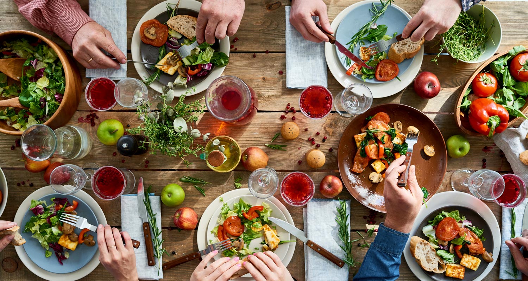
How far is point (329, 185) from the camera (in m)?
2.21
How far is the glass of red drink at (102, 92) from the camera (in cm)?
216.6
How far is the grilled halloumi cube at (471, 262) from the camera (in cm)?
222.5
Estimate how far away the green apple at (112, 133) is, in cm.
217.8
